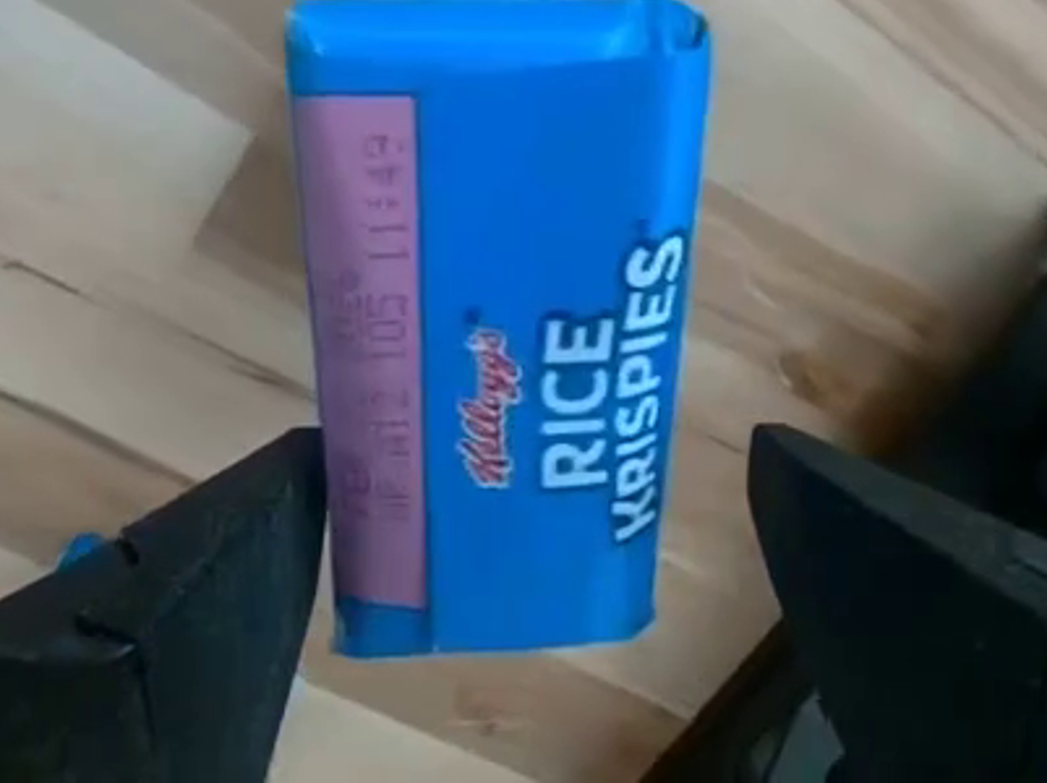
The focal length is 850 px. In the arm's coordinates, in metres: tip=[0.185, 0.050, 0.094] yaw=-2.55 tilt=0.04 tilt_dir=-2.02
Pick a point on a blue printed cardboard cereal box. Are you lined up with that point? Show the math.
Blue printed cardboard cereal box: pixel (492, 314)
Going straight down, the gripper lands at: (547, 459)
Offset right in the picture ≈ -0.009 m
Offset up in the picture ≈ 0.025 m
Picture right, in the arm's axes = (cos(yaw), sin(yaw)) = (cos(-2.55), sin(-2.55)) = (-0.830, -0.558)
Picture up, in the arm's axes = (-sin(yaw), cos(yaw)) = (0.558, -0.830)
Move = offset right * picture right + offset up * picture up = -0.009 * (-0.830, -0.558) + 0.025 * (0.558, -0.830) = (0.021, -0.016) m
New position = tip + move = (0.185, 0.050) + (0.021, -0.016) = (0.206, 0.034) m
Length of the move = sqrt(0.021^2 + (-0.016)^2) = 0.026 m
Lined up (within 0.02 m)? 0.026 >= 0.02, so no
